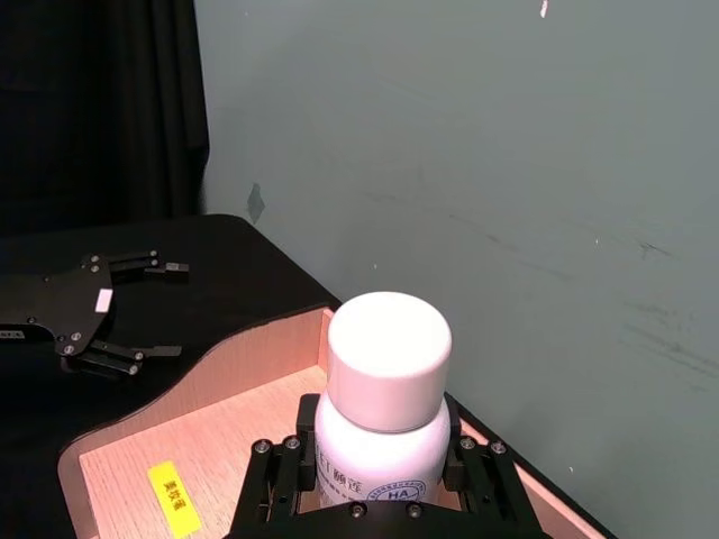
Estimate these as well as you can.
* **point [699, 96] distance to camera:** 0.26 meters
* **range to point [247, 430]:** 0.29 meters
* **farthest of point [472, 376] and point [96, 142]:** Point [96, 142]
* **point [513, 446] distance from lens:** 0.43 meters
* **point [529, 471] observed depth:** 0.41 meters
